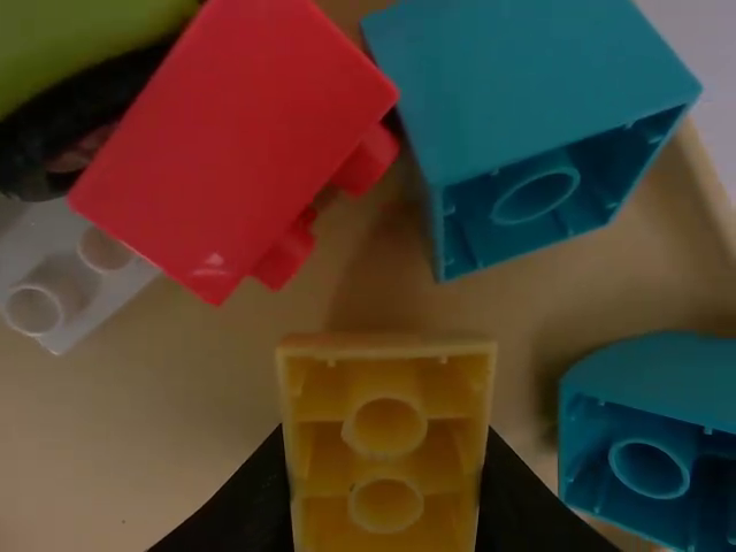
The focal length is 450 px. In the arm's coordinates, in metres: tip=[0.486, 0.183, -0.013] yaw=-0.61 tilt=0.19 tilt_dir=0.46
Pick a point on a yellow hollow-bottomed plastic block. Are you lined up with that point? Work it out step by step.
Yellow hollow-bottomed plastic block: pixel (384, 459)
Where the gripper would land: (380, 443)
Error right in the picture ≈ -0.001 m
Error up in the picture ≈ 0.010 m (measured parallel to the ground, though from here the point appears below the landing spot)
Picture right, in the arm's axes = (cos(yaw), sin(yaw)) = (cos(-0.61), sin(-0.61)) = (0.820, -0.573)
Picture up, in the arm's axes = (-sin(yaw), cos(yaw)) = (0.573, 0.820)
Move = error right · picture right + error up · picture up = -0.001 · (0.820, -0.573) + 0.010 · (0.573, 0.820) = (0.005, 0.009) m
Target = tip + move = (0.486, 0.183) + (0.005, 0.009) = (0.491, 0.192) m
Distance to move = √(0.005² + 0.009²) = 0.010 m
Lined up (within 0.02 m)? 0.010 < 0.02, so yes
